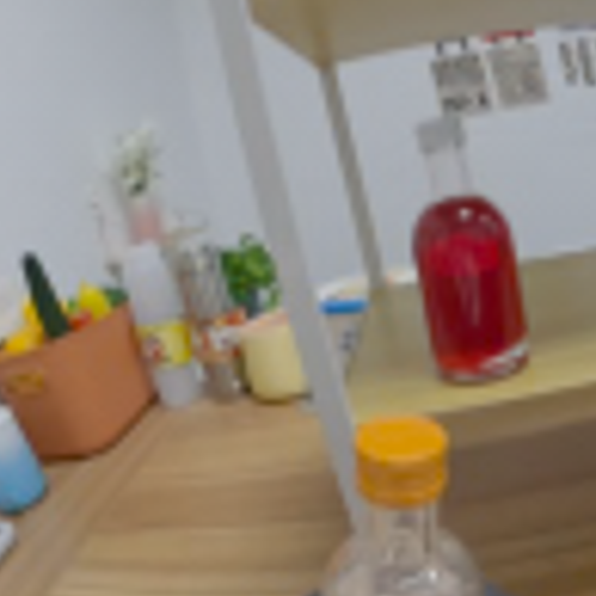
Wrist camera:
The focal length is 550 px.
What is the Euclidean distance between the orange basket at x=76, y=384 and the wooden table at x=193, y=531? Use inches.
10.5 inches

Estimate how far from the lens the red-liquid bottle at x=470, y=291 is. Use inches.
7.2 inches

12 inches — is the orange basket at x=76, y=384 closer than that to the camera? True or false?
false

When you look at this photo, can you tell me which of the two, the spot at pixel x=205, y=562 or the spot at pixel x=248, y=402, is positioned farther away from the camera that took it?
the spot at pixel x=248, y=402

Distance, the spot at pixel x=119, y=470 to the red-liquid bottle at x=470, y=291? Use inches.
20.0 inches

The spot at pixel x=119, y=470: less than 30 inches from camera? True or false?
true

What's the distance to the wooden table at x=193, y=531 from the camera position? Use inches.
16.5 inches

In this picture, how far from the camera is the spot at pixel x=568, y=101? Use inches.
68.1 inches

